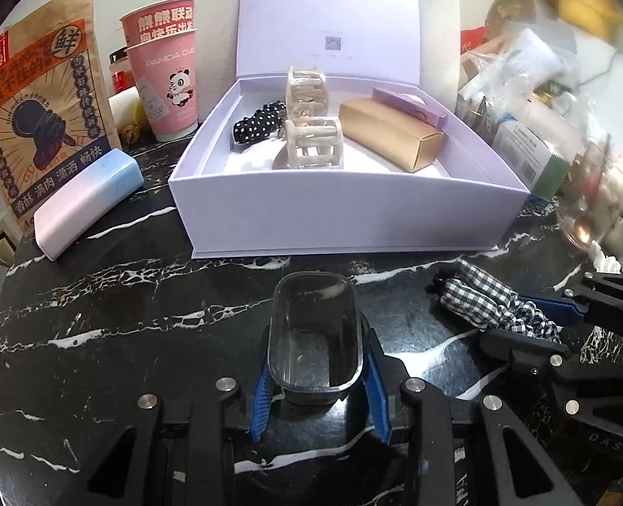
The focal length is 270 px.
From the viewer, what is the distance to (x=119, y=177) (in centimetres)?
18.1

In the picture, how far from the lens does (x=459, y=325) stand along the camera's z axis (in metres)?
0.136

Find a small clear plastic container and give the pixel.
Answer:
[314, 341]

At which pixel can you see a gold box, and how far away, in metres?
(390, 133), 0.218 metres

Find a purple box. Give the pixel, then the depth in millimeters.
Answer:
(410,107), 235 millimeters

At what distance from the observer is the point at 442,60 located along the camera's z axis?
250mm

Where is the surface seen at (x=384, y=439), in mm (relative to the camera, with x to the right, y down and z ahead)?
(22, 56, 63)

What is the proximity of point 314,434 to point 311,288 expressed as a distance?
0.068 metres

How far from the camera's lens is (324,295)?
4.17 inches

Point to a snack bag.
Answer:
(38, 103)

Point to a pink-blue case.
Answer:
[85, 203]

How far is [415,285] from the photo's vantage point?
0.503ft

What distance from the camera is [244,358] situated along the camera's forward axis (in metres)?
0.122

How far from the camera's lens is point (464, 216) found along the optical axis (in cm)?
14.7

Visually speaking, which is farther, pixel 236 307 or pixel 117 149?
pixel 117 149

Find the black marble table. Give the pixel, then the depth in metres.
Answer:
[124,319], 0.129 metres

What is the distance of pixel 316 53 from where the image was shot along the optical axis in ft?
0.817

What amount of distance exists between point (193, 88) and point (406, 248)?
294mm

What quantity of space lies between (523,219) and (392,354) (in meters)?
0.212

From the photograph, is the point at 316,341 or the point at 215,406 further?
the point at 316,341

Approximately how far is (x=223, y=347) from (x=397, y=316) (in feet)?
0.313

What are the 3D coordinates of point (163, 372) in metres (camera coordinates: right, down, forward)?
(-0.078, 0.061, 0.112)

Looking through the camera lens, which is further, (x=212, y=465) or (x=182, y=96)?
(x=182, y=96)
